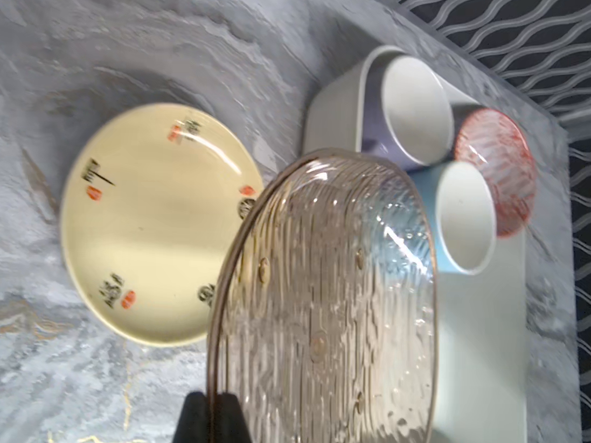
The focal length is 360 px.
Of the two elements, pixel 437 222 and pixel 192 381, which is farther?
pixel 437 222

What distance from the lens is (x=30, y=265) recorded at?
20.1 centimetres

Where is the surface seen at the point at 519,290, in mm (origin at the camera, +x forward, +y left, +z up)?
(434, -220, -65)

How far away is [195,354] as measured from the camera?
0.273 meters

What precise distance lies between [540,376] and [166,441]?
1.884 ft

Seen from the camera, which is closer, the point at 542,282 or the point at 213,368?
the point at 213,368

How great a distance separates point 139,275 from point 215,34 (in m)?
0.205

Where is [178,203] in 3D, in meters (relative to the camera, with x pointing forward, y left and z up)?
(0.246, 0.084, 0.013)

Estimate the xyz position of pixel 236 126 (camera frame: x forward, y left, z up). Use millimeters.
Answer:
(311, 53, 78)

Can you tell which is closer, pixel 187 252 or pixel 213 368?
pixel 213 368

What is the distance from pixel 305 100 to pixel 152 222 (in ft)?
0.669

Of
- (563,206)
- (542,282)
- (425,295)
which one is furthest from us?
(563,206)

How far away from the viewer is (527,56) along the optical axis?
63.4cm

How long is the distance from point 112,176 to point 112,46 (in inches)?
4.05

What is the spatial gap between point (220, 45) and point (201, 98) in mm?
52

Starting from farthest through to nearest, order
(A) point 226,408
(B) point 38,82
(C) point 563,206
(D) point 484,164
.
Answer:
1. (C) point 563,206
2. (D) point 484,164
3. (B) point 38,82
4. (A) point 226,408

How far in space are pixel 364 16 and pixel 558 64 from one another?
1.266 feet

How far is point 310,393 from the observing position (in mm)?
142

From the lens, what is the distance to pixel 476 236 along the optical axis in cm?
34.3

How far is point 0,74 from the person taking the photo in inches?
7.67

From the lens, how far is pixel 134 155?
0.728 feet

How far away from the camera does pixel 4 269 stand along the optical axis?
0.629 feet

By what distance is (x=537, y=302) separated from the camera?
64.3 centimetres
